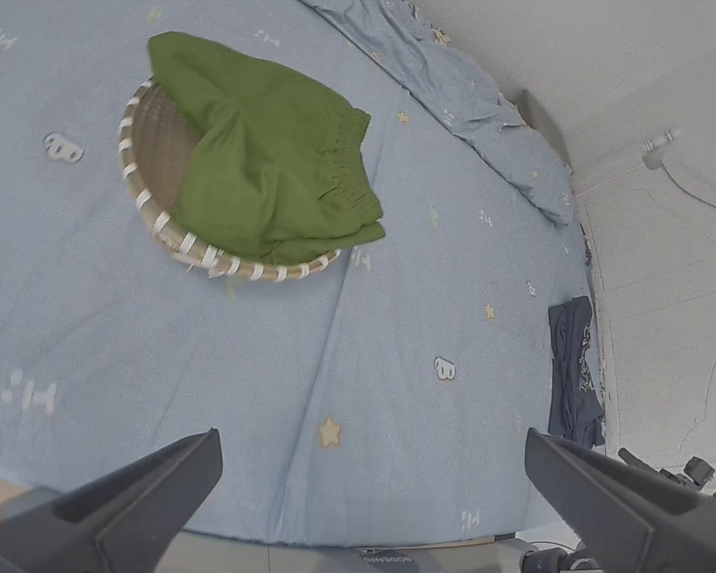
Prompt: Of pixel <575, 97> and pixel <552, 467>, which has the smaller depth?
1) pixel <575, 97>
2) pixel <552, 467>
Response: 2)

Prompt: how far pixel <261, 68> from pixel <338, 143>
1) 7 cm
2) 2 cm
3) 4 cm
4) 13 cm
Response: 4)

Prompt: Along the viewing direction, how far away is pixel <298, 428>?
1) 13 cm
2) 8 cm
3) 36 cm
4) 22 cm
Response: 3)

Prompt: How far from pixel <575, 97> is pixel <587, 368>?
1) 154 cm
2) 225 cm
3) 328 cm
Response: 1)

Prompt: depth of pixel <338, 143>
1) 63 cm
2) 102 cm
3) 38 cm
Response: 3)

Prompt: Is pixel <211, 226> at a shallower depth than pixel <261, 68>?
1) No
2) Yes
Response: 2)

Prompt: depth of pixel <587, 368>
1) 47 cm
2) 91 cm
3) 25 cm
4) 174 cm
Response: 2)

